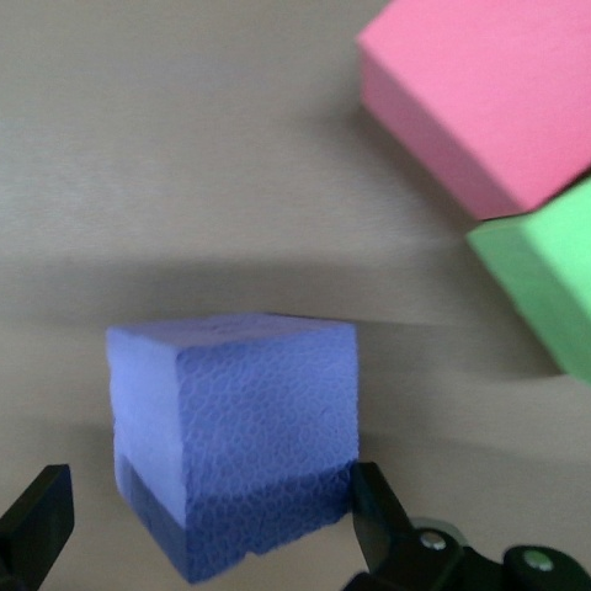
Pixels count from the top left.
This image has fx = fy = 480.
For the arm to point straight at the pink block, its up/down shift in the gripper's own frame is 11.2 cm up.
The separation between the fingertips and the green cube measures 12.2 cm.
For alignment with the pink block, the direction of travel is right.
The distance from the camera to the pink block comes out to 10.8 cm.
